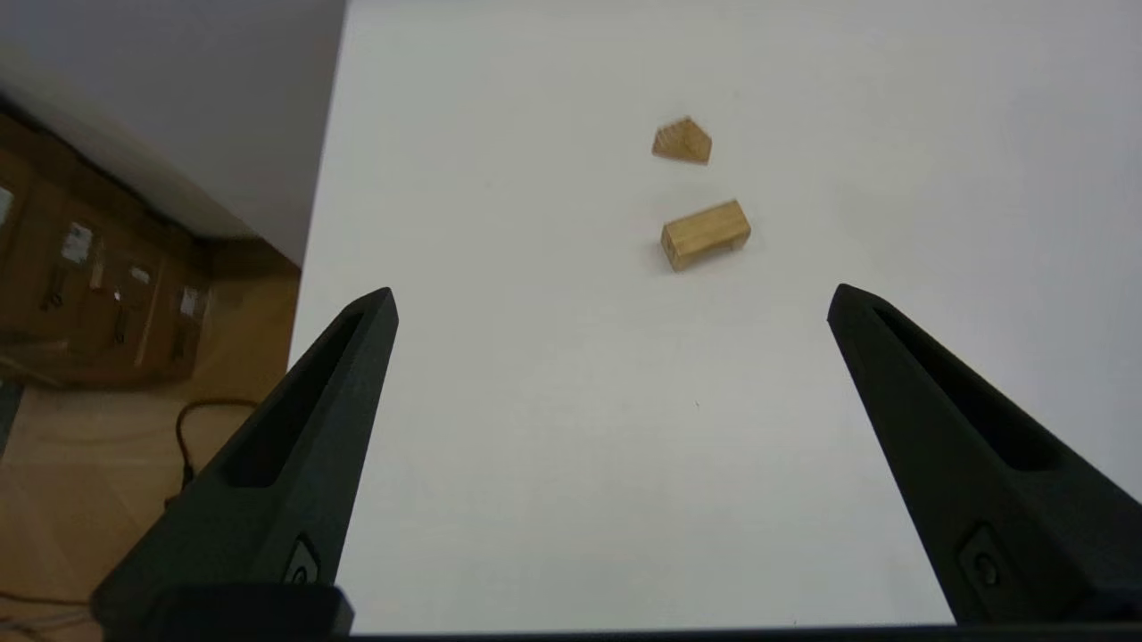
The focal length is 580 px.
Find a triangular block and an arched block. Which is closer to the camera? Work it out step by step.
Triangular block: pixel (682, 143), depth ~ 47.3 cm
Arched block: pixel (705, 235), depth ~ 42.9 cm
Compare the depths: 42.9 < 47.3
Answer: arched block
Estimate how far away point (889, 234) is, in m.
0.455
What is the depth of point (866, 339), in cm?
10.9
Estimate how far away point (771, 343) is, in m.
0.432
